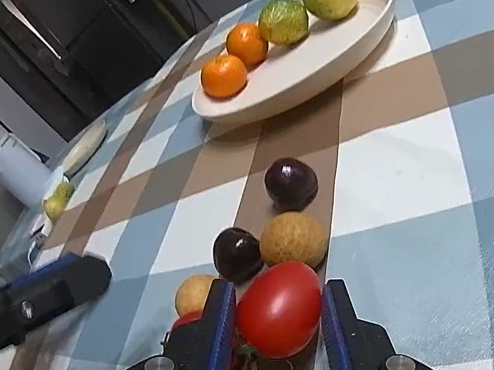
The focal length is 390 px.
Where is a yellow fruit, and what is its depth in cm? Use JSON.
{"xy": [291, 236], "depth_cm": 15.7}
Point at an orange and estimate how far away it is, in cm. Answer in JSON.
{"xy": [225, 76], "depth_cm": 32.9}
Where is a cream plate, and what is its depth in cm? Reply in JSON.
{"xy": [266, 98], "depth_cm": 24.2}
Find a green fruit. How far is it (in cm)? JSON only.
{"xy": [284, 19], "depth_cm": 31.7}
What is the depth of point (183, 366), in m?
0.08
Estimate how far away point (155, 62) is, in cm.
208.5
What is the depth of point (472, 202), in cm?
14.2
